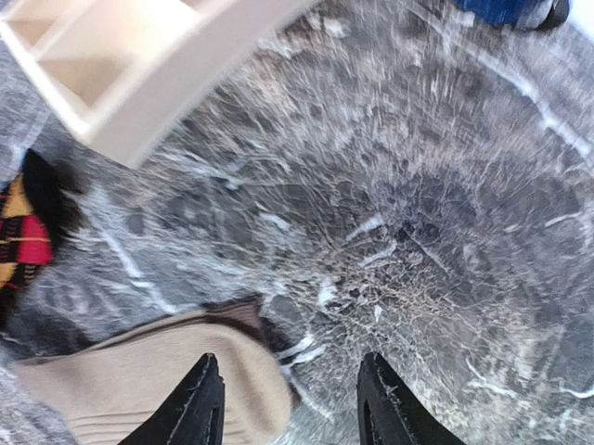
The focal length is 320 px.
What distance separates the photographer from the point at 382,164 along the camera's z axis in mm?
172

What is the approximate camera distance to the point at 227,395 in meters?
0.150

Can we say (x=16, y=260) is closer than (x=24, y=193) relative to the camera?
No

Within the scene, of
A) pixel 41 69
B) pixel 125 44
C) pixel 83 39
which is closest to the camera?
pixel 41 69

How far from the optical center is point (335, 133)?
0.569 ft

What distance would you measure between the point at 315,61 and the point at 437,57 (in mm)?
85

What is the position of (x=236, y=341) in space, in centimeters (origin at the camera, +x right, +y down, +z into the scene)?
(-2.7, 6.2, 15.5)

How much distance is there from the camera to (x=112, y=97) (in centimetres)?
12.0

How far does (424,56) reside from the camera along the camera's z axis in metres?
0.178

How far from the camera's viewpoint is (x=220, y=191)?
0.171 meters

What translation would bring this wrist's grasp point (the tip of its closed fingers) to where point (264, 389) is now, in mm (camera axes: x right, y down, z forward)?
(-13, 36, 58)

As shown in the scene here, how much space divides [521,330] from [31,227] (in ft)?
1.078

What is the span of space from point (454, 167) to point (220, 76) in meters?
0.150

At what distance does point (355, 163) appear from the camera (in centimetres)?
17.2

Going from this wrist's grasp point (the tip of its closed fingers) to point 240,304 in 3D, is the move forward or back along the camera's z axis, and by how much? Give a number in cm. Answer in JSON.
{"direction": "forward", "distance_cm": 7.2}

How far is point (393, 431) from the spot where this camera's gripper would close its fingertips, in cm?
4.3

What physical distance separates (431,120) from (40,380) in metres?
0.304

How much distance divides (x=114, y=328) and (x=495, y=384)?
9.61 inches

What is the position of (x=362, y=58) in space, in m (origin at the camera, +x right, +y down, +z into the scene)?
(0.046, -0.102, 0.178)

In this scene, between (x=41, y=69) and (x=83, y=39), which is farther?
(x=83, y=39)

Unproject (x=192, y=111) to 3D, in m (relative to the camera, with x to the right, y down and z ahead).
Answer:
(-0.057, -0.066, 0.175)

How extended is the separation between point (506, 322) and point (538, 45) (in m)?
0.225

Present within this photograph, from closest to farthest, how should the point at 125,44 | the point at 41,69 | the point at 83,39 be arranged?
1. the point at 41,69
2. the point at 83,39
3. the point at 125,44

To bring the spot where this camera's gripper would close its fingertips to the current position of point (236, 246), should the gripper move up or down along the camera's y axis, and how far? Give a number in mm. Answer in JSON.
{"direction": "up", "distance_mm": 39}

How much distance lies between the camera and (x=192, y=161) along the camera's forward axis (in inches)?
6.79

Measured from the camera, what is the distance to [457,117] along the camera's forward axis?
174 mm
